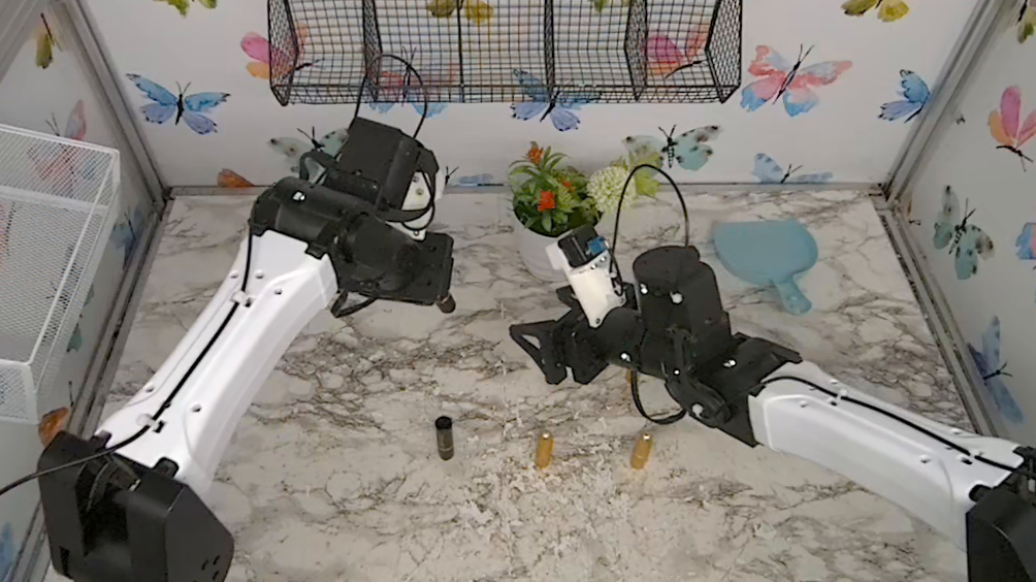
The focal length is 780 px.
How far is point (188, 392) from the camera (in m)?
0.474
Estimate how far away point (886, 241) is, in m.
1.183
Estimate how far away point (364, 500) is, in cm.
91.5
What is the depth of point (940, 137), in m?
1.157
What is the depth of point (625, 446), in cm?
95.7
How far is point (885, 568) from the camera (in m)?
0.867
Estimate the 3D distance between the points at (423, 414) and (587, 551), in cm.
26.0
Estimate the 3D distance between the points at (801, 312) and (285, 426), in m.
0.698
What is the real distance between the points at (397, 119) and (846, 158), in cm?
70.8
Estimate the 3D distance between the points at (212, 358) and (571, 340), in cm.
35.4
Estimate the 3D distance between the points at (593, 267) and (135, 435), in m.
0.421
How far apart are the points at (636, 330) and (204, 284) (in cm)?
68.0
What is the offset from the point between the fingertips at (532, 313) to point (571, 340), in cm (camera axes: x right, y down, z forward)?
3.0, 1.9, -10.3
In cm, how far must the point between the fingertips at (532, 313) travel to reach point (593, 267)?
13.1
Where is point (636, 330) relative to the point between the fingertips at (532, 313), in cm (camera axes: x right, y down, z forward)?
8.9, 0.9, -11.6
